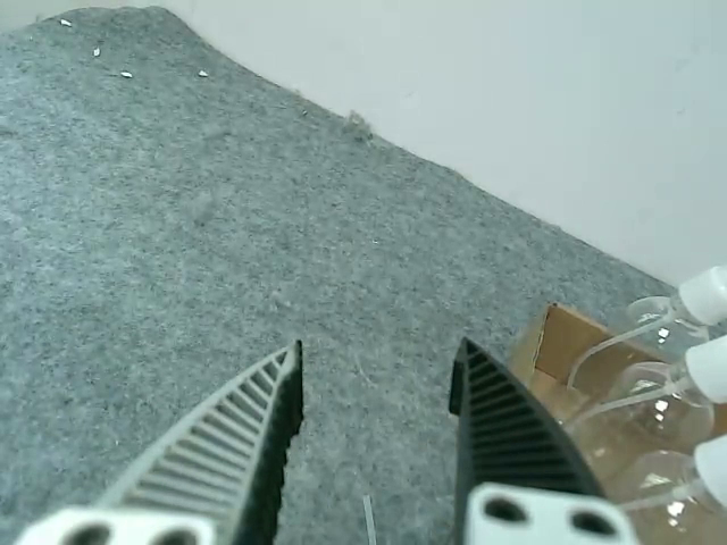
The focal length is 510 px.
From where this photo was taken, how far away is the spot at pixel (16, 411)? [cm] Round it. Approx. 25 cm
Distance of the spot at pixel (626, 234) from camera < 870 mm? Yes
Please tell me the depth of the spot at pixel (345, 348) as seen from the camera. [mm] Approx. 345 mm
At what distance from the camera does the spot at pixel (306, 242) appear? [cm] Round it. Approx. 40 cm
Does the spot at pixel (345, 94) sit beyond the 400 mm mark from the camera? Yes
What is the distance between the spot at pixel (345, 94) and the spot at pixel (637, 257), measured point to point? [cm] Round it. Approx. 35 cm
